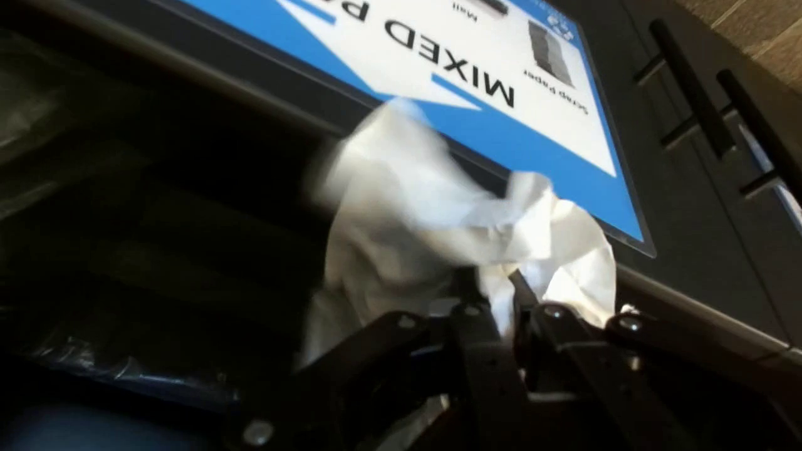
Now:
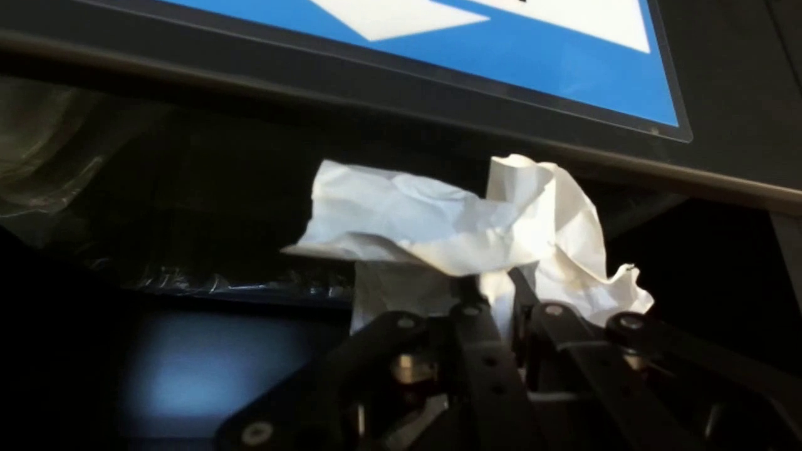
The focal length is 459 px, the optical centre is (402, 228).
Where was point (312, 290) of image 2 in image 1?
[235, 397]
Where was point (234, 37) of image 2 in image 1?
[246, 49]
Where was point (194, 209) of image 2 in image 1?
[130, 281]
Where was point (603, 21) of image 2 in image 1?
[577, 142]
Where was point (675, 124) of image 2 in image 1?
[641, 240]
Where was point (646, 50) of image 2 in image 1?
[614, 175]
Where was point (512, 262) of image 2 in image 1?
moved
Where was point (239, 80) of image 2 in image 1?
[239, 83]
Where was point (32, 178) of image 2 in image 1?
out of view
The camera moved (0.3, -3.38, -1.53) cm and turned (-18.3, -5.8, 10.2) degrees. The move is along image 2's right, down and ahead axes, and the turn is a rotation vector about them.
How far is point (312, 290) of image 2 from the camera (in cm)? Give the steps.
Same point in image 1: (235, 397)
Lens distortion: small
Corrected for the turn = (235, 397) rotated by (18.3, 5.8, -10.2) degrees = (312, 262)
Disparity in y = 262 − 290 = -28 px
Pixels from centre = 262 − 228 = 34 px
Depth = (focal length × move down − pixels from centre × move ahead) / disparity = (459 × (-3.38) − 34 × (-1.53)) / (-28) = (-1551.42 − (-52.02)) / (-28) = -1499.4 / (-28) = 53.6 cm
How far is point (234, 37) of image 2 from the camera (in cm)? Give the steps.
Same point in image 1: (246, 49)
Lens distortion: small
Corrected for the turn = (246, 49) rotated by (18.3, 5.8, -10.2) degrees = (225, -105)
Disparity in y = -105 − 37 = -142 px
Pixels from centre = -105 − 228 = -333 px
Depth = (focal length × move down − pixels from centre × move ahead) / disparity = (459 × (-3.38) − (-333) × (-1.53)) / (-142) = (-1551.42 − 509.49) / (-142) = -2060.91 / (-142) = 14.5 cm
